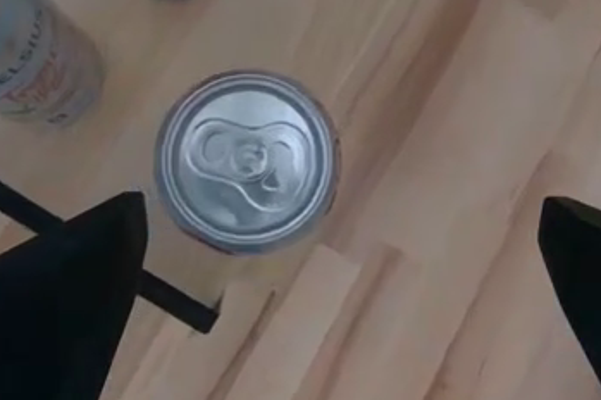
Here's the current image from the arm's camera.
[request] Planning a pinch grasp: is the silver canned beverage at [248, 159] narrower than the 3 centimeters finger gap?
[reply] no
